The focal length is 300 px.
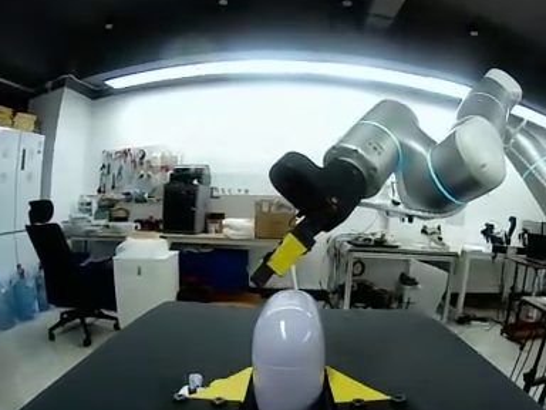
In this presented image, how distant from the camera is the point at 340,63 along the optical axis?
8.756 feet

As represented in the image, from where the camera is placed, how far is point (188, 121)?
3.29 m

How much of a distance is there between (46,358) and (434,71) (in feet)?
13.84

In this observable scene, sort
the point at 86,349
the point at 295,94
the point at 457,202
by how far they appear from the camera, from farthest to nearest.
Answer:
the point at 295,94
the point at 86,349
the point at 457,202

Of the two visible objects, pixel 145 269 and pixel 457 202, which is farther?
pixel 145 269

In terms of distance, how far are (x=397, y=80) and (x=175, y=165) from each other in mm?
2548

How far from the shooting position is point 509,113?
45.1cm

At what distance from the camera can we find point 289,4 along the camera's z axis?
255.1 centimetres

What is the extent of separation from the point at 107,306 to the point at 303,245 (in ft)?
8.50

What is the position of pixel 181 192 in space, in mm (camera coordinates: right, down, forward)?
(-864, -133, 2756)

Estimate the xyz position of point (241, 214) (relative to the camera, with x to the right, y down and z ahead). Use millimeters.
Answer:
(-320, 89, 3002)

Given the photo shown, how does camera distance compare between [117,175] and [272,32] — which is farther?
[117,175]

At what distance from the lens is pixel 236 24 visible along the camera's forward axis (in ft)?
9.02

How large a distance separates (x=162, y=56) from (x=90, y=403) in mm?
3437

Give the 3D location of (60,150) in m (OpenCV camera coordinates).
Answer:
(-2.563, -0.783, 2.944)

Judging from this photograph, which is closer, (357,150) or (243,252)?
(357,150)

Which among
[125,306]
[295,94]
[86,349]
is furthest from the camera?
[295,94]

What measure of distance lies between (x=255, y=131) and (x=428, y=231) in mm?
2014

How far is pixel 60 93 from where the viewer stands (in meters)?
2.85

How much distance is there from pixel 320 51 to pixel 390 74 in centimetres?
73.2

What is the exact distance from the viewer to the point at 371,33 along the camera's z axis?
2.67 meters

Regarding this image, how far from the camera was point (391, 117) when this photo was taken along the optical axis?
440mm

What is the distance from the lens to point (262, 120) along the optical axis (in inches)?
125.85
